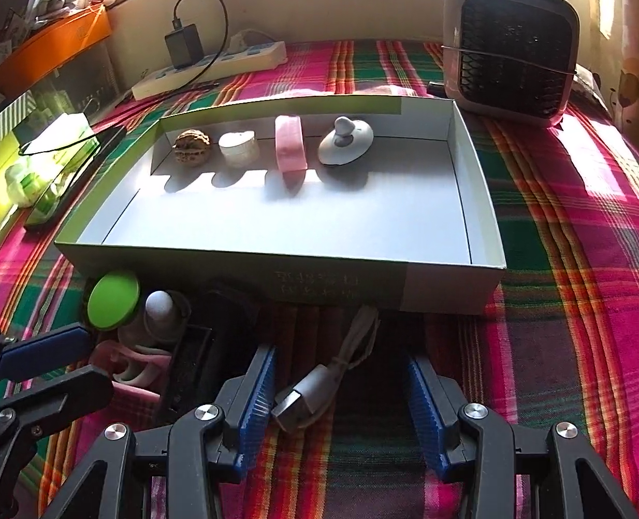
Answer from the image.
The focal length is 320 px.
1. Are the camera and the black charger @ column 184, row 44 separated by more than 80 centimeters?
no
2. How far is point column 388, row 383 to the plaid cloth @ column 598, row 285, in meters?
0.132 meters
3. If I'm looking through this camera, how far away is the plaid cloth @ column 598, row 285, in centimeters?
12.5 centimeters
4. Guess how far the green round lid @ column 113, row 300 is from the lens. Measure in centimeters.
12.5 centimeters
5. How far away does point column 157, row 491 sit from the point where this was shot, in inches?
3.8 inches
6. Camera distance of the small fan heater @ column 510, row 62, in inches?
7.2 inches
